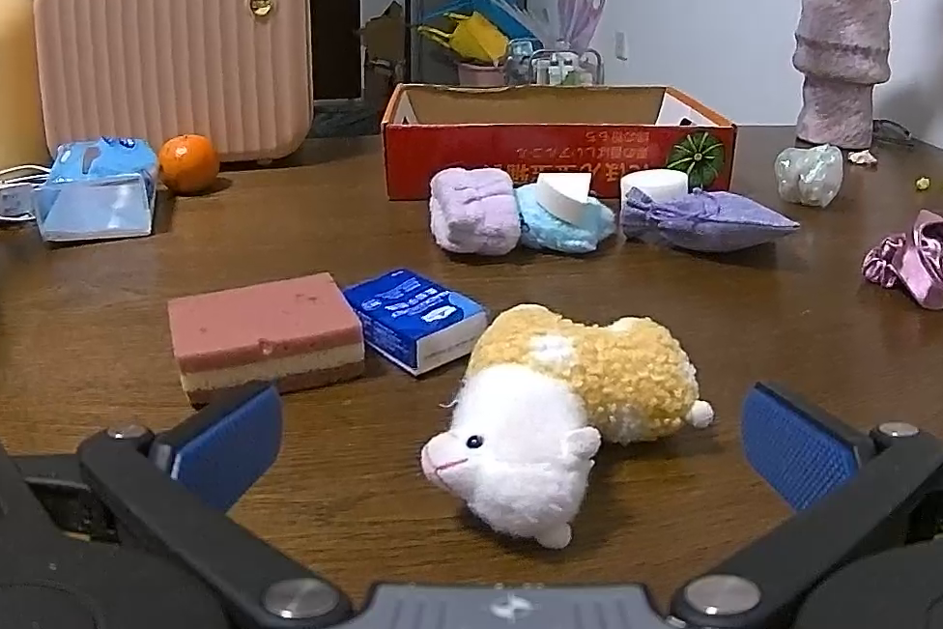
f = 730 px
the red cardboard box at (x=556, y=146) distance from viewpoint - 0.643 metres.
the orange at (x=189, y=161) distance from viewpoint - 0.644 metres.
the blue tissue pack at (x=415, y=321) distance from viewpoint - 0.379 metres.
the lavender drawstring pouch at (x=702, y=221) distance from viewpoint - 0.519 metres.
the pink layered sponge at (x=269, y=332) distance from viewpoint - 0.350 metres.
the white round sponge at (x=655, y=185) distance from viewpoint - 0.592 metres.
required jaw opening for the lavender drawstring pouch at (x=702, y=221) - 0.045 metres.
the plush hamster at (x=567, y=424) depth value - 0.266 metres.
